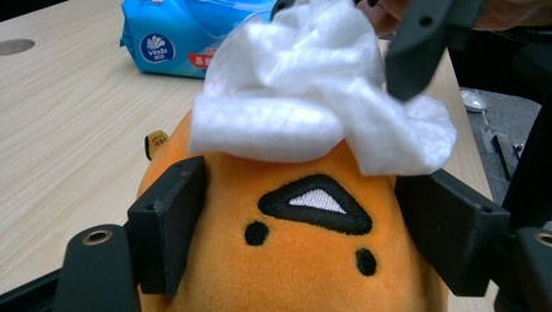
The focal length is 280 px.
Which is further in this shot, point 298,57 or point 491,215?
point 298,57

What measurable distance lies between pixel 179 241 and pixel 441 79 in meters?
0.35

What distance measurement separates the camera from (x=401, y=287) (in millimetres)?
71

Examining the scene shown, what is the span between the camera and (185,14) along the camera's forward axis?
25.9 centimetres

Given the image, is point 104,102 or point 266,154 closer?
point 266,154

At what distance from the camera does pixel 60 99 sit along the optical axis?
26.4 centimetres

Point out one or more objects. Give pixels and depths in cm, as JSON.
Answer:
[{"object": "plush", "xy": [306, 259], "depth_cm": 6.8}]

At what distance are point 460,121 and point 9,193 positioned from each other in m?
0.36

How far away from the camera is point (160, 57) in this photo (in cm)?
28.1

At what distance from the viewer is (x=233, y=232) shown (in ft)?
0.24

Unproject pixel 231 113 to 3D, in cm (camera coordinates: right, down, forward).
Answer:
(-1.2, -1.2, 7.7)

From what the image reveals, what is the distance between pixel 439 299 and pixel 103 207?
188 millimetres

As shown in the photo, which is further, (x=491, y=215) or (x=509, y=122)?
(x=509, y=122)

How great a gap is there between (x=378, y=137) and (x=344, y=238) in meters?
0.03

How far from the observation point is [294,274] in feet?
0.22

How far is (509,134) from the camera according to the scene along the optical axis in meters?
1.31

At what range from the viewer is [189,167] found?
83 mm

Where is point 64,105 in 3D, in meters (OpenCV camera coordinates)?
(-0.194, -0.046, 0.257)
